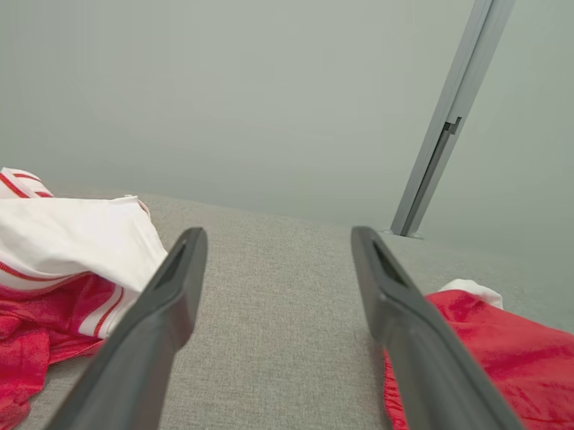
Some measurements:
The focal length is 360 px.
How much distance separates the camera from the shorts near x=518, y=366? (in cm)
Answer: around 23.9 centimetres
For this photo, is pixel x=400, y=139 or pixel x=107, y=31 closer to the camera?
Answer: pixel x=107, y=31
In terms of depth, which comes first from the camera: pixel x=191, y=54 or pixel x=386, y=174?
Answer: pixel x=191, y=54
